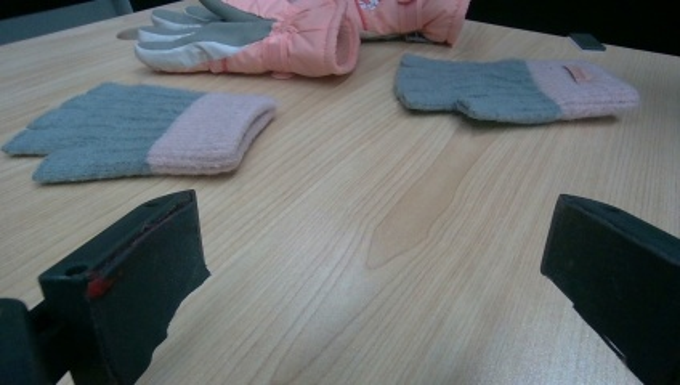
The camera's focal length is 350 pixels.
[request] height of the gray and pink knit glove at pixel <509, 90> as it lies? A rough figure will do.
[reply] 16mm
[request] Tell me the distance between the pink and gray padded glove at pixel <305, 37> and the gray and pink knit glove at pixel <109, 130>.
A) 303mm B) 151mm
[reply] B
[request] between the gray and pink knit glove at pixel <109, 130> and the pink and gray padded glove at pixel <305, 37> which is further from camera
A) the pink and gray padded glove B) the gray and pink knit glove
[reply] A
